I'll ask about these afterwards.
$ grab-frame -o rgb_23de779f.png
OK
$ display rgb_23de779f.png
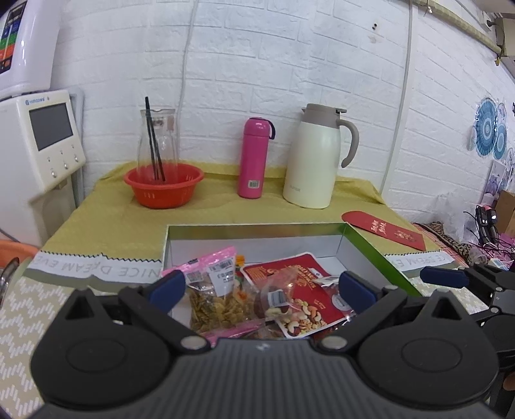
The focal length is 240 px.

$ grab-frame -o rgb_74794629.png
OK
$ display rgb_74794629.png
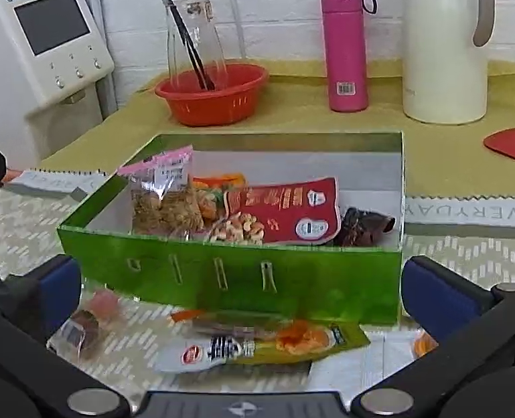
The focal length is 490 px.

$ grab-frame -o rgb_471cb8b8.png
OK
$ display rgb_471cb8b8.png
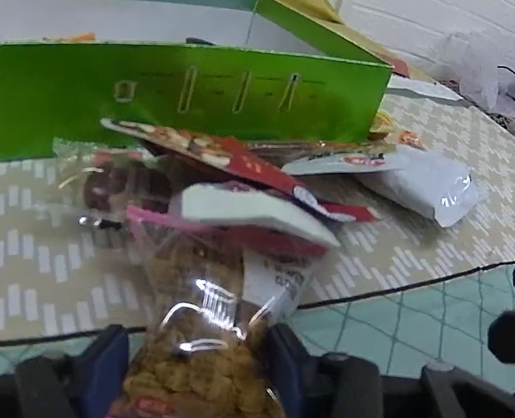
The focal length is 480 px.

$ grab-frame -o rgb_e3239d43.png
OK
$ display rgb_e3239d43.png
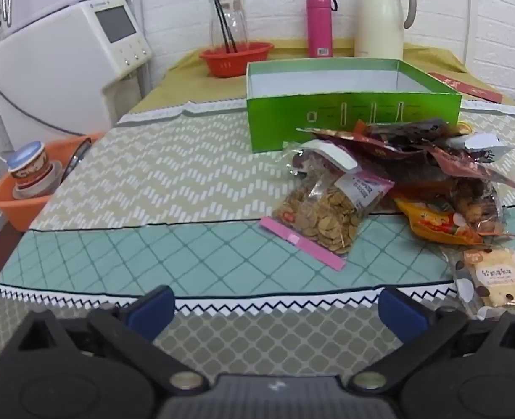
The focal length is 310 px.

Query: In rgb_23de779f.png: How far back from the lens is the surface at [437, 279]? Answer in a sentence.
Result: Measured from the camera, the surface at [437, 279] is 19.2 cm away.
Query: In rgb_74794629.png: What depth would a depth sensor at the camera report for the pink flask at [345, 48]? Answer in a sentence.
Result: In camera coordinates, the pink flask at [345, 48] has a depth of 71.9 cm.
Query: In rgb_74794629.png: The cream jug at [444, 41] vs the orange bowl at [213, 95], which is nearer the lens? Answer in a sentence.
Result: Between the orange bowl at [213, 95] and the cream jug at [444, 41], the nearer to the camera turns out to be the cream jug.
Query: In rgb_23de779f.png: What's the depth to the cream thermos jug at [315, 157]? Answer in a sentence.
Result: The cream thermos jug at [315, 157] has a depth from the camera of 55.6 cm.
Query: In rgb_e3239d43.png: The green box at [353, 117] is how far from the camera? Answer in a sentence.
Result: Measured from the camera, the green box at [353, 117] is 34.6 cm away.
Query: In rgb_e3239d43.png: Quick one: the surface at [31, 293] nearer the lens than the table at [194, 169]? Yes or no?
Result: yes
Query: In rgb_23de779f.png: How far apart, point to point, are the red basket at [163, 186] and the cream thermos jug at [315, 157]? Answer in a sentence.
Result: distance from the red basket at [163, 186] to the cream thermos jug at [315, 157] is roughly 35.0 cm
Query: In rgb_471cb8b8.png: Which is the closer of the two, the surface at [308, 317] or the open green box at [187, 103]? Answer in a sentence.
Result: Between the surface at [308, 317] and the open green box at [187, 103], the one more in the foreground is the surface at [308, 317].
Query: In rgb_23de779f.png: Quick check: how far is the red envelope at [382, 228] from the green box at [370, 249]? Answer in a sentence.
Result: The green box at [370, 249] lies at a distance from the red envelope at [382, 228] of about 25.4 cm.
